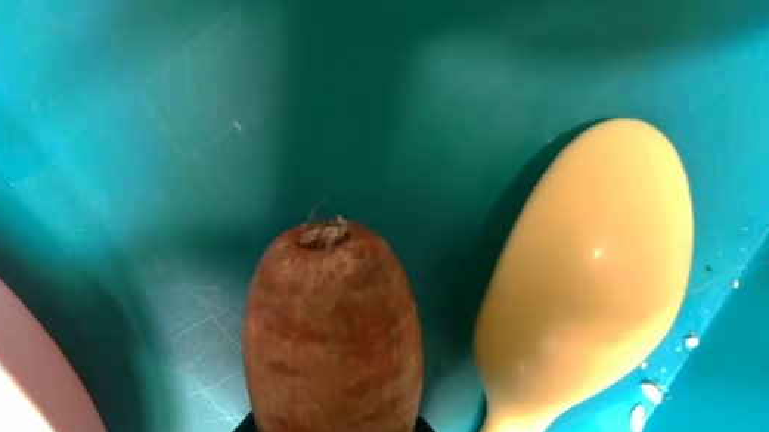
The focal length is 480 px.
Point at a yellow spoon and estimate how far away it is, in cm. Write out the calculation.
Position in the image: (582, 301)
Opposite edges: (494, 276), (648, 353)
Size in pixels = √((648 − 494)² + (353 − 276)²) = 172 px
Physical size ≈ 3.0 cm
Distance = focal length × physical size ÷ size in pixels = 480 × 3.0 ÷ 172 = 8.4 cm
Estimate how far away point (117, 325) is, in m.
0.090
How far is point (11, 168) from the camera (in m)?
0.077
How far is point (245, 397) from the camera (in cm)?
9.7
